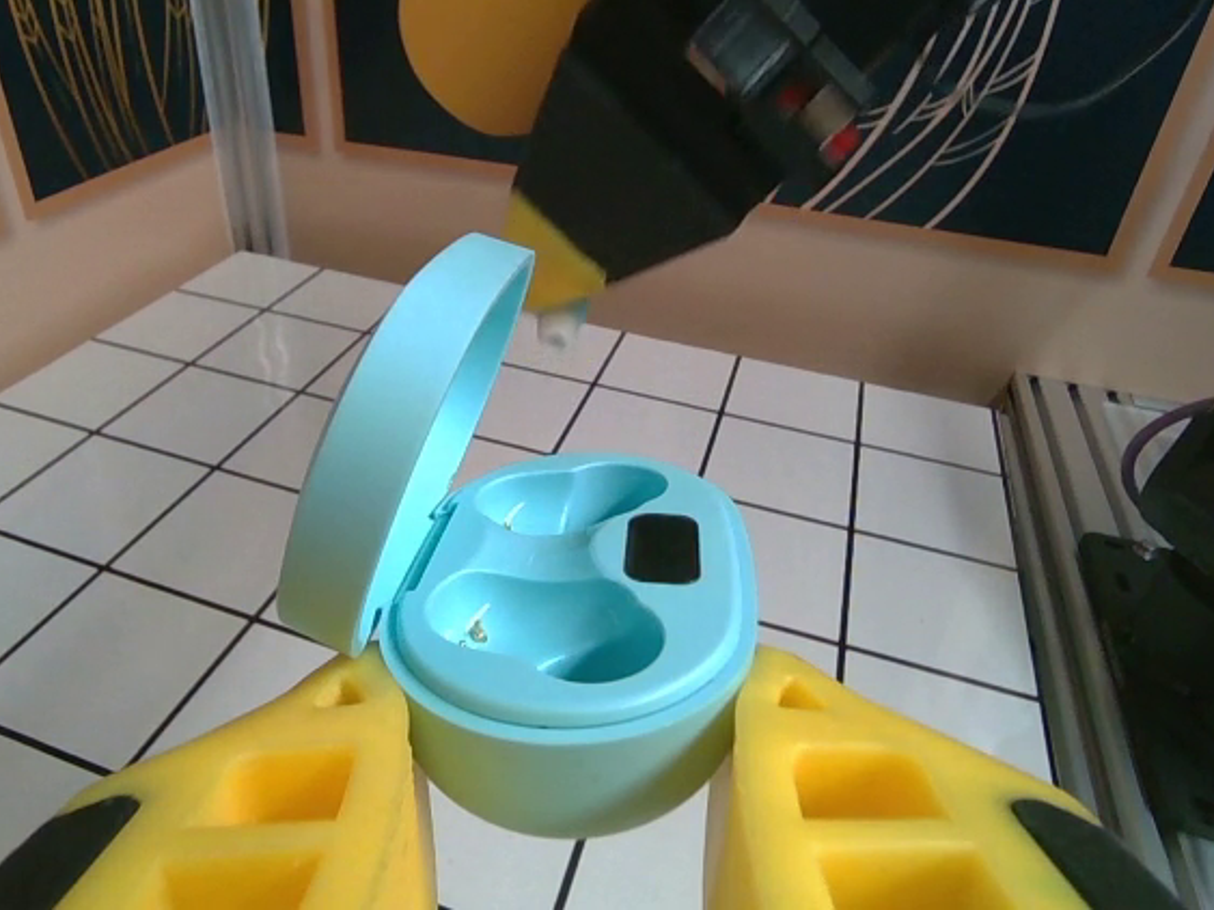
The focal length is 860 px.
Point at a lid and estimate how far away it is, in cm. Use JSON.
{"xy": [395, 436], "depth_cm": 7.9}
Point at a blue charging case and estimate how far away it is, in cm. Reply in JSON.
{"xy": [563, 607], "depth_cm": 9.0}
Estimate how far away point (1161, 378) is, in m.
0.682
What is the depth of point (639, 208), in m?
0.205
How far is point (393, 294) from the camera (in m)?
0.782
